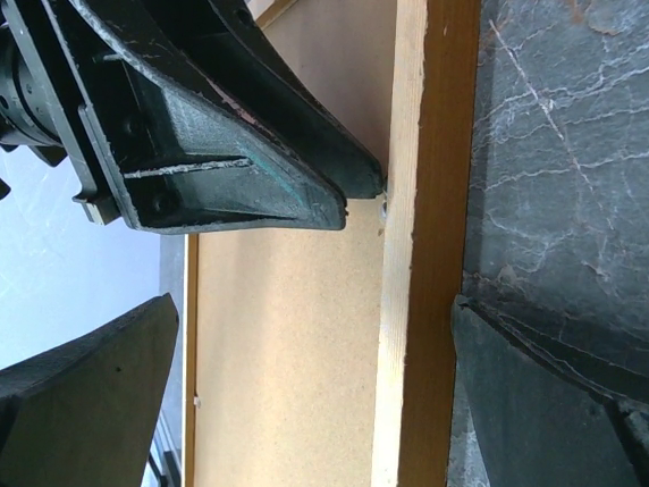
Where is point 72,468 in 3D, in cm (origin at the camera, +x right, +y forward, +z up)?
(-4.5, 8.5, -4.0)

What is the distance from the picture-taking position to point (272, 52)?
179mm

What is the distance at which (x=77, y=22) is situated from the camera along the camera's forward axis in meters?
0.150

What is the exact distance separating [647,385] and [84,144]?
177 mm

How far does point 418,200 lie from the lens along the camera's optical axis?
14.7 cm

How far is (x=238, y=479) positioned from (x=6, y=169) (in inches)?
22.77

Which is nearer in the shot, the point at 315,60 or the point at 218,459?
the point at 315,60

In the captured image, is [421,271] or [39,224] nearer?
[421,271]

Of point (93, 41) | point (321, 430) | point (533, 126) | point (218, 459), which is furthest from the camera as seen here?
point (218, 459)

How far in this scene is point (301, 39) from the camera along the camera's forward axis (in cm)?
24.4

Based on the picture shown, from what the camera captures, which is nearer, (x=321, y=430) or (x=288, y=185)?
(x=288, y=185)

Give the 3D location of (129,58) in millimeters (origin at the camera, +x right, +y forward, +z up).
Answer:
(-58, 145, 55)

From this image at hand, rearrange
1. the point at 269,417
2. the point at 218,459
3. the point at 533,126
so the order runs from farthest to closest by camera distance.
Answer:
the point at 218,459 → the point at 269,417 → the point at 533,126

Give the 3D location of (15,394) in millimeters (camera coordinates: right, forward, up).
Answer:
(-48, 74, -23)

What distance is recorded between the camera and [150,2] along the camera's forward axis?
0.573 feet

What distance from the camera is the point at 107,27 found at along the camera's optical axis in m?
0.142

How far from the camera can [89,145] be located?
0.174m

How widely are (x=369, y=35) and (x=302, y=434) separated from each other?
18.5 centimetres

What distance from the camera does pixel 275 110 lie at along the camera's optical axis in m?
0.176

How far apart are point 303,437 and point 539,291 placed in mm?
154

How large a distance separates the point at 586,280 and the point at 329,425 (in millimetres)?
135

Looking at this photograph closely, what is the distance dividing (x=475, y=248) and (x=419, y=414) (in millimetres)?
55

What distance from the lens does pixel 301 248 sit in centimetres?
24.7
